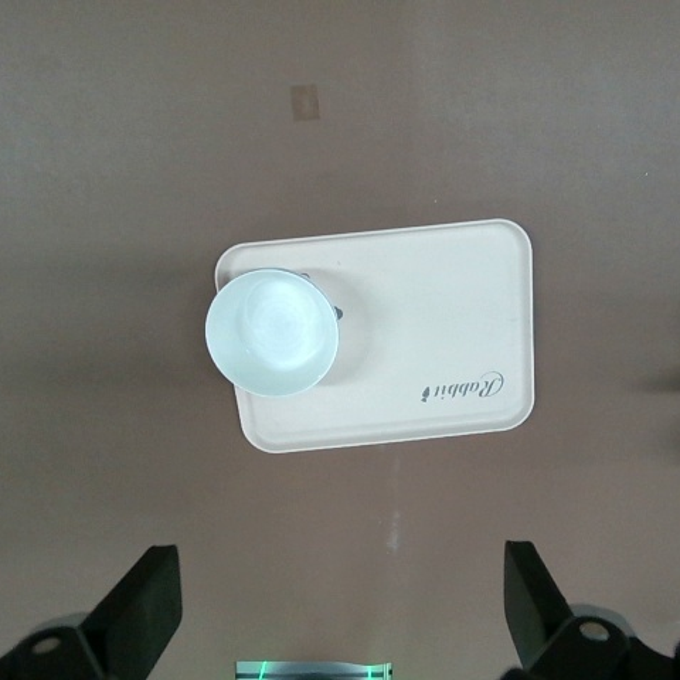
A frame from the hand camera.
How should I move, left or right, to get my gripper in line with the tray at (434,361)?
Options: left | right
right
Gripper-to-white bowl at (269,322) alignment offset, please.
Options: left 3.8 inches; up 2.1 inches | right 3.8 inches; down 2.1 inches | left 3.8 inches; down 2.1 inches | right 3.8 inches; up 2.1 inches
left 3.8 inches; up 2.1 inches
What's the remaining forward stroke to the white bowl at (269,322)?
Options: 14.7 inches | 22.0 inches
14.7 inches
Along the gripper's axis, how far is the tray at (434,361) ahead of the jaws?
Options: 16.0 inches | 47.8 inches | 27.6 inches
16.0 inches
